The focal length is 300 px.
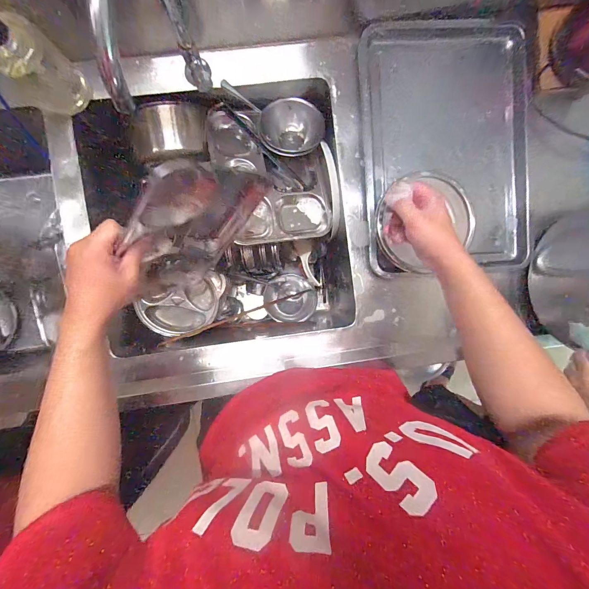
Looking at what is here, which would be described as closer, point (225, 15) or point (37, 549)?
point (37, 549)

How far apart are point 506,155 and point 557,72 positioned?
165 millimetres

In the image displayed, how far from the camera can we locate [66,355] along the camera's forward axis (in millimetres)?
364

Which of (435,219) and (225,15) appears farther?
(225,15)

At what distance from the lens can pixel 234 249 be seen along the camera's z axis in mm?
668

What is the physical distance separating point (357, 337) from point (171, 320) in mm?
448

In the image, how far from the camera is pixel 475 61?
58.9 cm

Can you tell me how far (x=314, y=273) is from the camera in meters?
0.850

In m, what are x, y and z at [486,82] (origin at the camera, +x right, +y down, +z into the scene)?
(0.372, -0.411, 0.591)

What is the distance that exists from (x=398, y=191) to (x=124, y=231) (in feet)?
1.243

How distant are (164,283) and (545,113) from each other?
83.1cm

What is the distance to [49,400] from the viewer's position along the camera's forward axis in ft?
1.165

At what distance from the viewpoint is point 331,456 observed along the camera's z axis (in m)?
0.277

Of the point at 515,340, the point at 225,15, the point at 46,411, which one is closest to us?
the point at 46,411

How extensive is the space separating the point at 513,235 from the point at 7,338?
48.46 inches

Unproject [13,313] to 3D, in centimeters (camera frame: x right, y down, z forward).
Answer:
(-73.8, 4.9, 79.9)

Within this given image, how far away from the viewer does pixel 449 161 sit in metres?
0.606

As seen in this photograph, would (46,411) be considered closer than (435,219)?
Yes

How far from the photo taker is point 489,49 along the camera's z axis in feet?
1.916

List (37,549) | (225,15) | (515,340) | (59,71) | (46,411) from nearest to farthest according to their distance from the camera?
(37,549)
(46,411)
(515,340)
(59,71)
(225,15)

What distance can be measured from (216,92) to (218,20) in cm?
14.3

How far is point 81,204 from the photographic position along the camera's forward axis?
606 mm

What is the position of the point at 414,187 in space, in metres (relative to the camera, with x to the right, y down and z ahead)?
(0.178, -0.159, 0.452)
